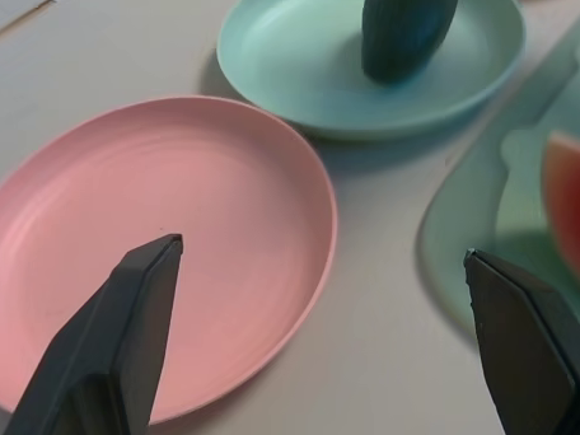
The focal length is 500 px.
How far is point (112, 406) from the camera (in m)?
0.083
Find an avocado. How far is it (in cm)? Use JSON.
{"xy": [408, 17], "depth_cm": 27.0}
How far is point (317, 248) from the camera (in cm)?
22.8
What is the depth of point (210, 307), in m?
0.228
